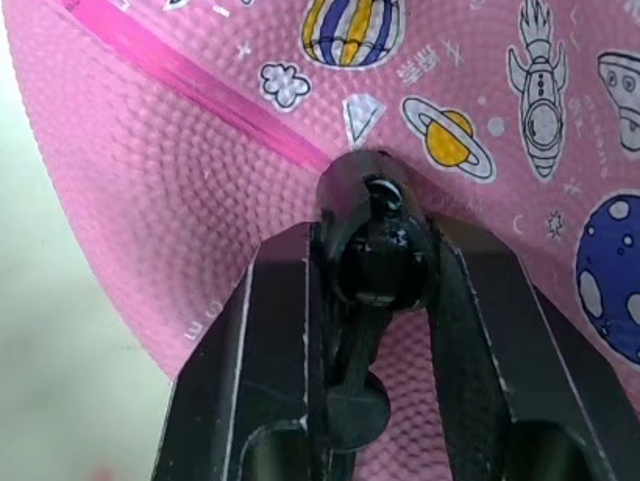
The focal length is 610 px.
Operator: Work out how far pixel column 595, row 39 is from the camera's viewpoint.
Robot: ~3.1 inches
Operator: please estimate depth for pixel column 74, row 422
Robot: ~6.4 inches
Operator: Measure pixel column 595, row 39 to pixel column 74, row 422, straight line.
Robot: ~6.0 inches
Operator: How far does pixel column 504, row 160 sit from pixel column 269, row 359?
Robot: ~2.2 inches
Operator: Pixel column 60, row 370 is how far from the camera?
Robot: ~6.5 inches
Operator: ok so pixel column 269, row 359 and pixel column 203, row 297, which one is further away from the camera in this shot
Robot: pixel column 203, row 297
